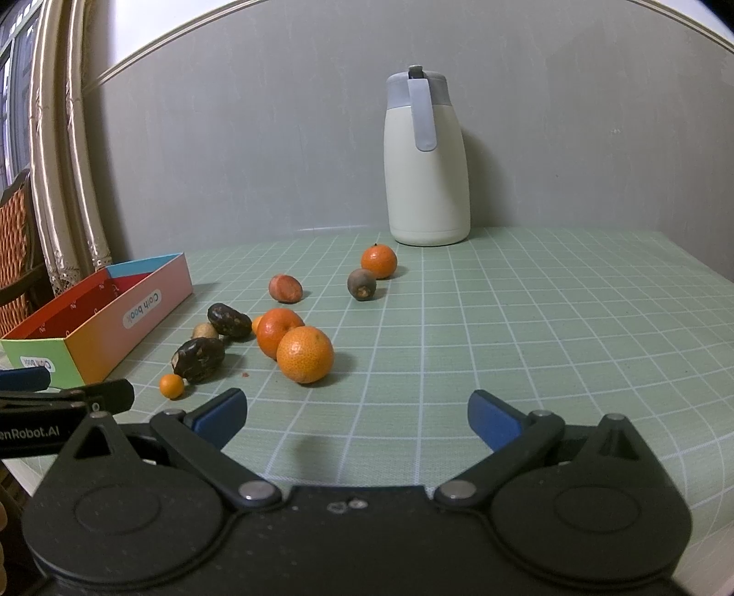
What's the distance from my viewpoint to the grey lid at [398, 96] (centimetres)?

About 41.3 centimetres.

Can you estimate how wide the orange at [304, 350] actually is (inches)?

About 1.5 inches.

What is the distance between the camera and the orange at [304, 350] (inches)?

About 8.5 inches.

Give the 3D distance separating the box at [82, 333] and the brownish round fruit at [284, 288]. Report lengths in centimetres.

About 21.3 centimetres.

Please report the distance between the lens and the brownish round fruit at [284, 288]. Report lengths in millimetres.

About 355 millimetres.

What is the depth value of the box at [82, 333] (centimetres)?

About 23.1 centimetres.

